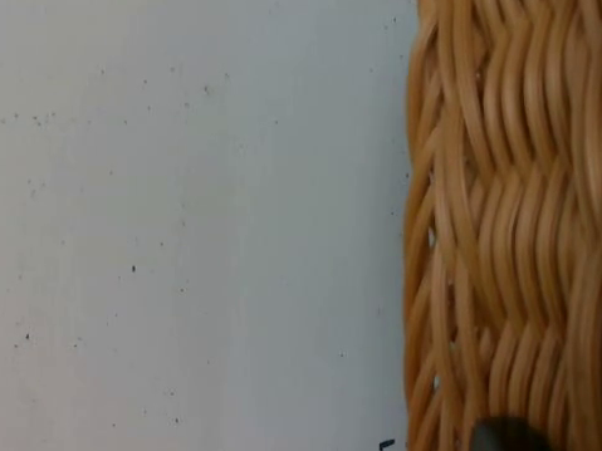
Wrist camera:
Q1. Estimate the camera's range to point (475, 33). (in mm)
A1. about 142 mm

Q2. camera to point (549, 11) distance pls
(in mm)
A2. about 127 mm

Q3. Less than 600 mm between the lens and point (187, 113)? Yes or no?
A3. yes

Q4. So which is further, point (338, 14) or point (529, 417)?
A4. point (338, 14)

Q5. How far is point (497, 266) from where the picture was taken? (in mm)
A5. about 132 mm

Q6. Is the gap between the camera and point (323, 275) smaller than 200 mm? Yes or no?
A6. no

